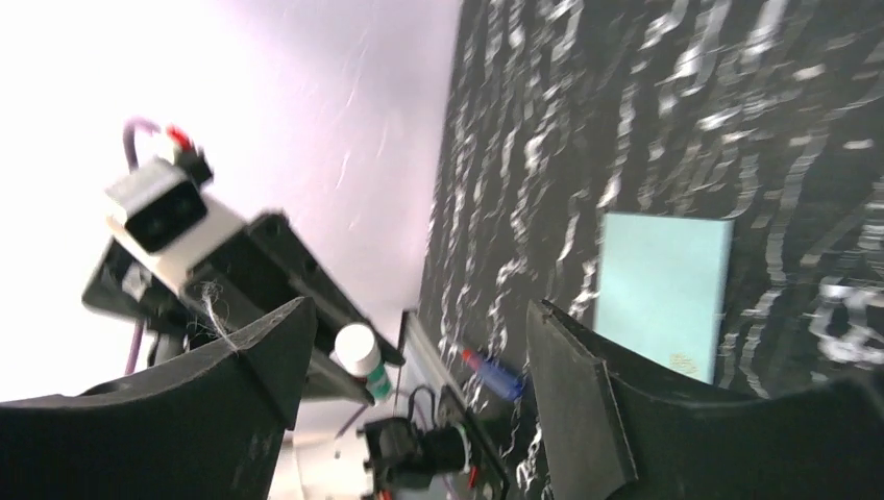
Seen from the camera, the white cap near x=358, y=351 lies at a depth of 22.7 centimetres.
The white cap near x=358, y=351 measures 2.2 centimetres across.
